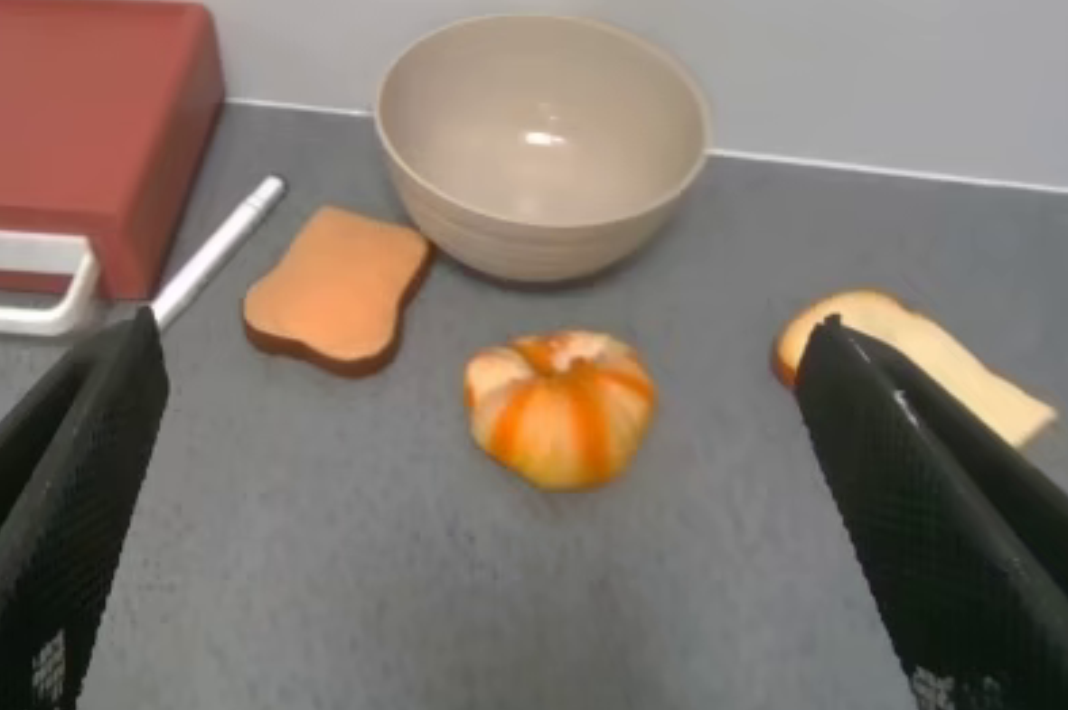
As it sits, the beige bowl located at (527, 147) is 96 millimeters tall.
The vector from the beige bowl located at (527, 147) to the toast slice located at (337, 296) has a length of 182 millimeters.
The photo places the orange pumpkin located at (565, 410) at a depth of 457 millimeters.
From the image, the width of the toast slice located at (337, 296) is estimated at 84 millimeters.
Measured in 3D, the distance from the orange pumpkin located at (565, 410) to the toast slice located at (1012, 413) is 259 millimeters.
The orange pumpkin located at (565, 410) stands 46 millimeters high.
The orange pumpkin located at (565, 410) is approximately 97 millimeters in width.
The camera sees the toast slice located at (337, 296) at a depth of 529 millimeters.
